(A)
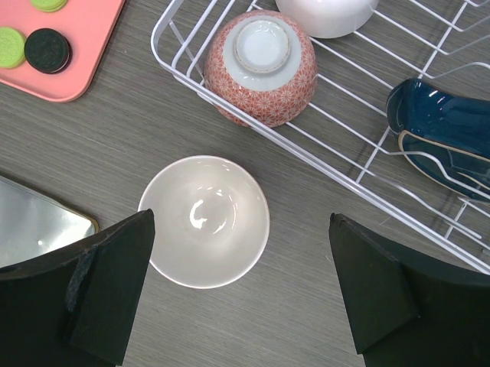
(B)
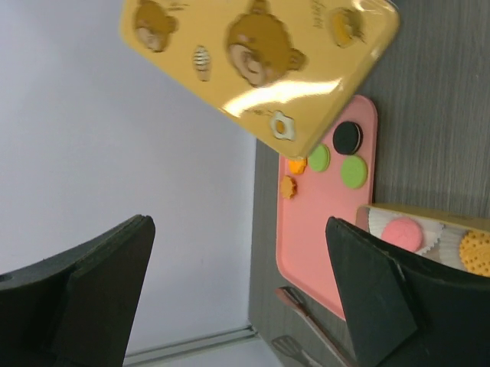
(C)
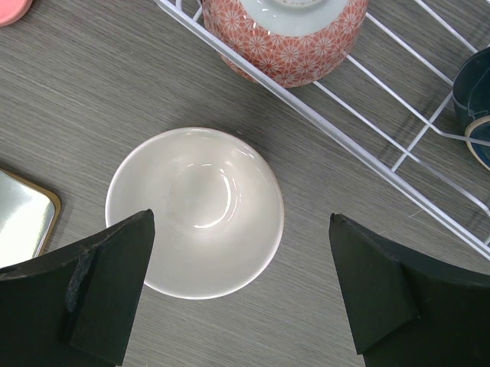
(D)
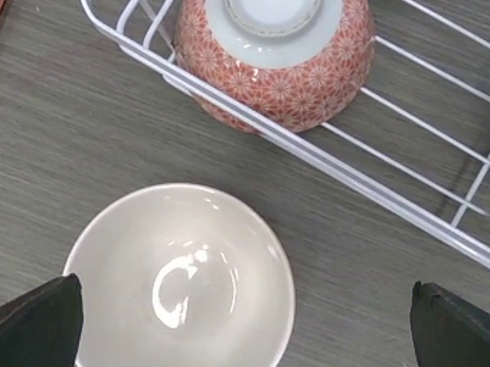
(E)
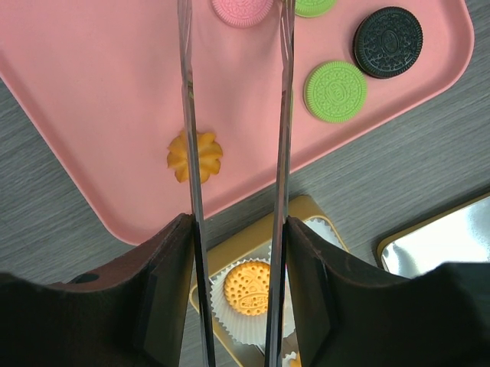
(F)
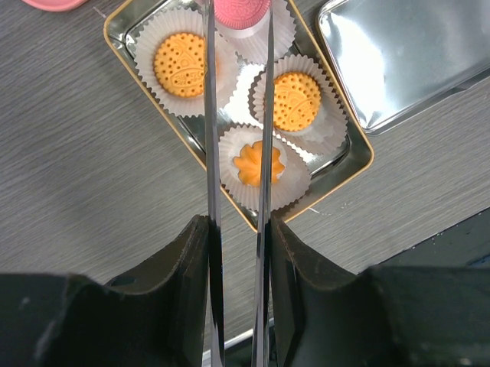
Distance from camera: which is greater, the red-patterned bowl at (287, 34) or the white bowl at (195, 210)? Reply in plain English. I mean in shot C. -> The white bowl is further away.
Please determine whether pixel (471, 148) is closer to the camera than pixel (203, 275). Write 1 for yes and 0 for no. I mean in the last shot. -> 0
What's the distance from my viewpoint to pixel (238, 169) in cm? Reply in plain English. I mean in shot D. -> Its depth is about 34.9 centimeters.
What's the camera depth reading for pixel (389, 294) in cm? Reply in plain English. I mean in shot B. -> Looks like 8.7 centimeters.
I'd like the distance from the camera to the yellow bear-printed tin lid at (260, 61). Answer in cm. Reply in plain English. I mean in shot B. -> 20.3 centimeters or so.
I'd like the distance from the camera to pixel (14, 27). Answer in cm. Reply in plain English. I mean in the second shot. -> I'd estimate 49.2 centimeters.
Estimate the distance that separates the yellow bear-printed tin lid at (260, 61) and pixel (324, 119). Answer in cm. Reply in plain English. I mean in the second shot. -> Straight line: 5.8 centimeters.
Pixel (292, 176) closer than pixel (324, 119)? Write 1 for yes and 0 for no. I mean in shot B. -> 0
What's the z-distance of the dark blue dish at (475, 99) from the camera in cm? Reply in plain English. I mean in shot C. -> Maybe 18.8 centimeters.
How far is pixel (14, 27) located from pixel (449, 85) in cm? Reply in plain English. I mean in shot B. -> Just about 63.7 centimeters.
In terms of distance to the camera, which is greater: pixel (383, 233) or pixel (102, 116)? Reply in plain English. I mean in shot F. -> Pixel (383, 233) is deeper.
